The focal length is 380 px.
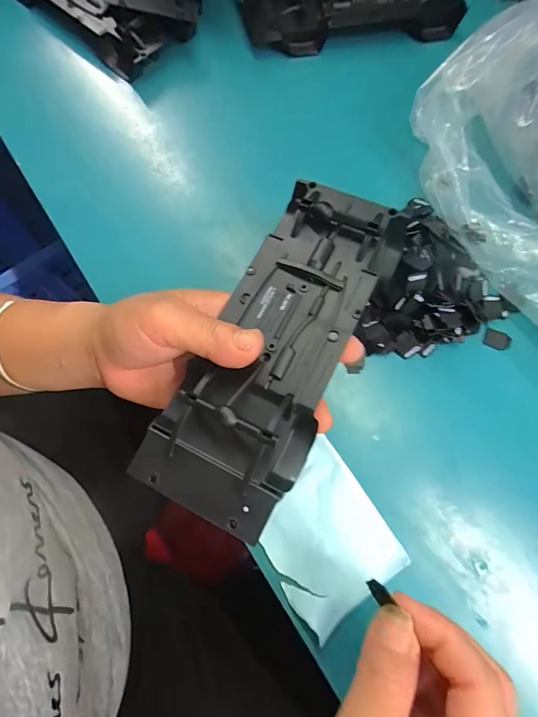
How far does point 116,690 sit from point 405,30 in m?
0.617

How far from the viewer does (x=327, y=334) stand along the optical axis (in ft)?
0.648

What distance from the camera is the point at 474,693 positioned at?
0.458 feet

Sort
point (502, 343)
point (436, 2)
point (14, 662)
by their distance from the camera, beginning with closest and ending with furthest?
point (14, 662) < point (502, 343) < point (436, 2)

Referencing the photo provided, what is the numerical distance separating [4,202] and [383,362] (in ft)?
3.806

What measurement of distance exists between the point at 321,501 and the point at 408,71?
42.3cm

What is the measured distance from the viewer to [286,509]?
0.753ft

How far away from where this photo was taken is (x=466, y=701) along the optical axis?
0.140 metres

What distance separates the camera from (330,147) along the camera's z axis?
45.8 cm

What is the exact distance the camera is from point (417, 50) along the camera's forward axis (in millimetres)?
366

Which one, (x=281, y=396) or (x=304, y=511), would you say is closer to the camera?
(x=281, y=396)

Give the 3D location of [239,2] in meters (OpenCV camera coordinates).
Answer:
(-0.028, -0.342, 0.360)

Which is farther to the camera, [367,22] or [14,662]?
[367,22]

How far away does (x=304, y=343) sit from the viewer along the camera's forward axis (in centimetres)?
19.6

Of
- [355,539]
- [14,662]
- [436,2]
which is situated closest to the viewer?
[14,662]

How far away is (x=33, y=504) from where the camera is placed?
219 millimetres

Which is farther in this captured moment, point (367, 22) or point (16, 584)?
point (367, 22)

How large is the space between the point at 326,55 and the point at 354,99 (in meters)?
0.066

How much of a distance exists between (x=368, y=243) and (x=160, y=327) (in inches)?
4.87

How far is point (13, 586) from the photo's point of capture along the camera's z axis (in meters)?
0.188

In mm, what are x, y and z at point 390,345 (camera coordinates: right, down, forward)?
(84, -9, 259)

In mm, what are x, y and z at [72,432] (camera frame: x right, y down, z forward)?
(-225, 84, 429)

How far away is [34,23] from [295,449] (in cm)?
44.4
